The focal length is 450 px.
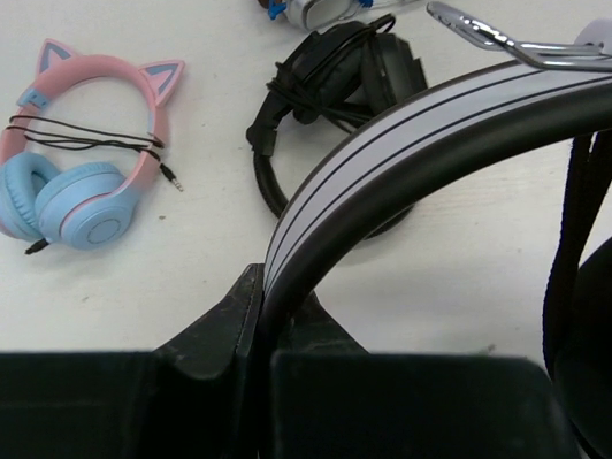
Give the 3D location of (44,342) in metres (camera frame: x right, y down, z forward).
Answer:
(-0.278, 0.120, 0.470)

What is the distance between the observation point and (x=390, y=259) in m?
0.408

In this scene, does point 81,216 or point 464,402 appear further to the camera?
point 81,216

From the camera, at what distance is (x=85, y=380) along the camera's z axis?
0.110 feet

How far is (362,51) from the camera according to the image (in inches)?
13.95

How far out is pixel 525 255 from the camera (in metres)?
0.387

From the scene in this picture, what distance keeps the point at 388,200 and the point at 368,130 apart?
3.0 centimetres

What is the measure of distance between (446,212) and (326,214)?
1.106ft

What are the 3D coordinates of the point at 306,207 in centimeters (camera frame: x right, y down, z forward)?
(0.0, -0.5, 10.3)

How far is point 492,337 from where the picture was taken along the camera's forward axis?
1.269 feet

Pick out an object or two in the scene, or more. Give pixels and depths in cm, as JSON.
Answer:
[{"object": "white headphones", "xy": [429, 119], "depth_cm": 8.6}]

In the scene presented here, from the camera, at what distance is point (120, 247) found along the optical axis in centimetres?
46.1

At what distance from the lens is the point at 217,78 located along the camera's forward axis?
0.454 metres

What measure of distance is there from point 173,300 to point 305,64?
25.6 centimetres

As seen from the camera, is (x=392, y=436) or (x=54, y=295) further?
(x=54, y=295)

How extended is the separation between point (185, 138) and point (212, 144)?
0.098 ft

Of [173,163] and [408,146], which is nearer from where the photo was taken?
[408,146]

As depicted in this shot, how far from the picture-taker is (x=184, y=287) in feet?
1.457
